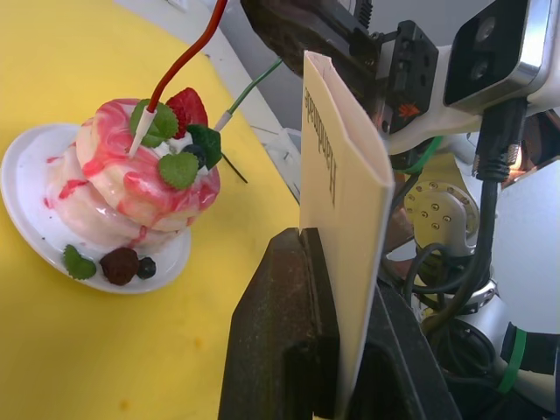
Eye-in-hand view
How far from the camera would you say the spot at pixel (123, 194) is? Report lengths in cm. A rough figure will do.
17 cm
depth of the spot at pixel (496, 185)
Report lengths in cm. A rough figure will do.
15 cm
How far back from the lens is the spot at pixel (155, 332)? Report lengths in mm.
202 mm
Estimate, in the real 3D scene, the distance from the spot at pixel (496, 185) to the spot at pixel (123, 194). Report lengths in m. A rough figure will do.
0.17 m
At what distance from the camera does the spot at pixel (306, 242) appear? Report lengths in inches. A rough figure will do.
3 in
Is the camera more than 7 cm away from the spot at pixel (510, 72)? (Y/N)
Y
